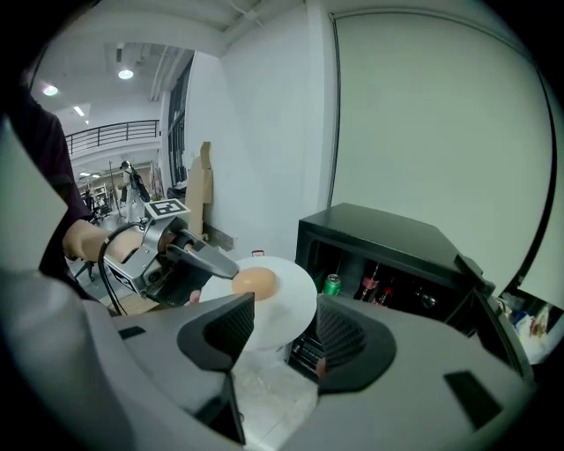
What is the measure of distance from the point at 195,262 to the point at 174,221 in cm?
6.7

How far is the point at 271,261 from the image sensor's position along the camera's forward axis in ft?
0.699

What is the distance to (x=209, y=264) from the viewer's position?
0.158m

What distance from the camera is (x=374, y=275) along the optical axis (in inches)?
15.79

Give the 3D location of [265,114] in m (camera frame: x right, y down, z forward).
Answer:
(-0.139, -0.814, 0.772)

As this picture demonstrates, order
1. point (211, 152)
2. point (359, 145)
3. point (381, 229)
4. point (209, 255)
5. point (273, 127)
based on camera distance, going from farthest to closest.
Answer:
1. point (211, 152)
2. point (273, 127)
3. point (359, 145)
4. point (381, 229)
5. point (209, 255)

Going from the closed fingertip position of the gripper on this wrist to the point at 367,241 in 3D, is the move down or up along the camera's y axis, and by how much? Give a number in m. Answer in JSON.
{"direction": "up", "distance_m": 0.032}

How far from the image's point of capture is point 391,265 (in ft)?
0.600

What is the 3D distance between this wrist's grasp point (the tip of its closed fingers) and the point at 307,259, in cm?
20.7

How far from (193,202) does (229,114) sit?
3.693 ft

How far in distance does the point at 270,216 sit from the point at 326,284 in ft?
2.249

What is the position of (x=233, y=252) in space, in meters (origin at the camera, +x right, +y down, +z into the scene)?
(-0.611, 0.272, 1.490)

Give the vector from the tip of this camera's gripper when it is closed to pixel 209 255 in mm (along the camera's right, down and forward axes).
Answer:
(-96, -17, 59)

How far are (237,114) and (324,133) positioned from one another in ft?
2.847

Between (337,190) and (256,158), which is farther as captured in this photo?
(256,158)

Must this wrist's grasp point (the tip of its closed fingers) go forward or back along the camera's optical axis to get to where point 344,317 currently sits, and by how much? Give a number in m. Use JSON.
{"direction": "back", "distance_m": 0.045}

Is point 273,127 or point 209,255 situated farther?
point 273,127

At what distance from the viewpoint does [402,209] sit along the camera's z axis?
620 mm

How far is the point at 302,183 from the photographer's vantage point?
30.94 inches

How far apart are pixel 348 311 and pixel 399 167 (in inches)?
34.28

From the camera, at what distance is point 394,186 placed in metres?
0.613

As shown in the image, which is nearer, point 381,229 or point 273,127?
point 381,229

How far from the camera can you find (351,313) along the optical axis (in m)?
0.060

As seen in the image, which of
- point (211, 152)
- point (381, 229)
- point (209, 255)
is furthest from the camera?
point (211, 152)

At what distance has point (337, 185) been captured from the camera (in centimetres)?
79.7

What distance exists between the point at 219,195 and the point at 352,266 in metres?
1.438

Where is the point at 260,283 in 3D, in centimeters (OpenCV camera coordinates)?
(-3.0, 6.4, 15.1)
